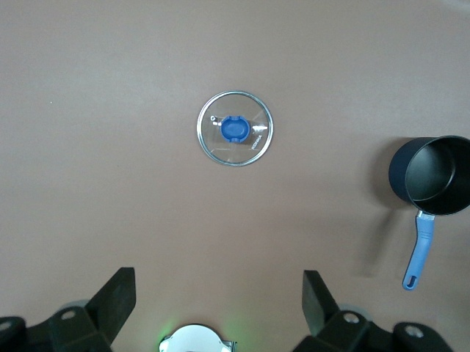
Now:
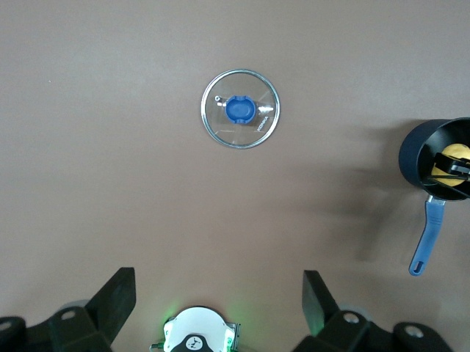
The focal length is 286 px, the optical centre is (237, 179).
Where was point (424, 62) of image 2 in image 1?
[408, 84]
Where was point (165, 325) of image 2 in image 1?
[161, 343]
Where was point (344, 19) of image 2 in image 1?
[332, 44]
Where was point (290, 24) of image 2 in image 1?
[282, 49]
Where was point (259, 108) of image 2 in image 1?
[253, 127]
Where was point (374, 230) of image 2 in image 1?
[367, 245]
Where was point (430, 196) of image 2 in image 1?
[420, 211]
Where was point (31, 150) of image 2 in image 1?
[30, 169]
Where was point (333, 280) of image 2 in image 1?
hidden
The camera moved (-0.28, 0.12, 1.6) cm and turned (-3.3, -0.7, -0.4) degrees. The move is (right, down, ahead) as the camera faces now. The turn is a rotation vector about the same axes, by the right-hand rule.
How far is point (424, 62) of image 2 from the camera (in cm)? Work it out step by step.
Match in image 1: (408, 84)
Lens distortion: small
Corrected for the turn = (408, 84) rotated by (3.3, 0.7, 0.4) degrees = (417, 66)
Disparity in x = 417 - 424 = -7 px, too small to triangulate
Estimated depth ≈ 60.0 cm
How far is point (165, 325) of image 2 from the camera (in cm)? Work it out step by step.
Match in image 1: (161, 343)
Lens distortion: small
Corrected for the turn = (161, 343) rotated by (3.3, 0.7, 0.4) degrees = (166, 321)
Disparity in y = 321 - 325 = -4 px, too small to triangulate
Estimated depth ≈ 74.8 cm
